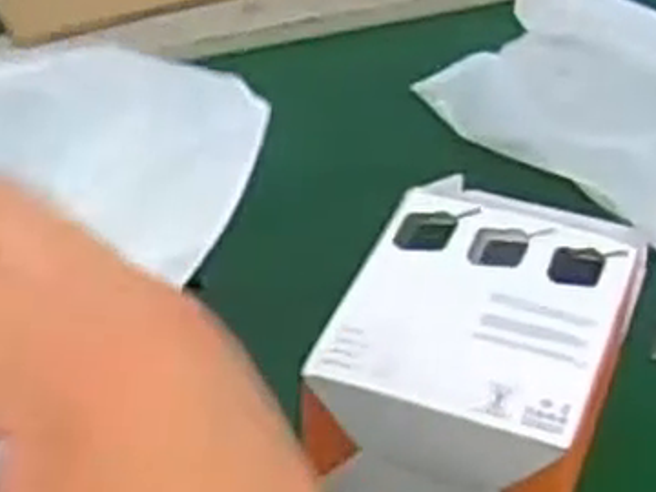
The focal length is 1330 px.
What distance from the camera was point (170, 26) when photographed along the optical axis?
30.07 inches

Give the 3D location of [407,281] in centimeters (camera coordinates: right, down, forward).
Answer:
(3.1, 1.3, 50.3)

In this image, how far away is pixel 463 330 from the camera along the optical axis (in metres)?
0.483

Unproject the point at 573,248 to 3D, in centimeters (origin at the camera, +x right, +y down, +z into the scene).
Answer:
(9.7, 0.1, 51.6)

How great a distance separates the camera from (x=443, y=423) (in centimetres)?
46.1

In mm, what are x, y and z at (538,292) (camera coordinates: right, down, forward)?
(80, 18, 497)

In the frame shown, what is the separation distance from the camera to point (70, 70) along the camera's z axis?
1.636ft

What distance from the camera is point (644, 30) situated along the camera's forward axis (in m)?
0.648

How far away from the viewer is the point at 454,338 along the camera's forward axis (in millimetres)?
482

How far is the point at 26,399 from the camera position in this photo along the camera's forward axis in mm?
268

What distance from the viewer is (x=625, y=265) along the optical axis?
508mm

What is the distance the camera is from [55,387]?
0.269 meters
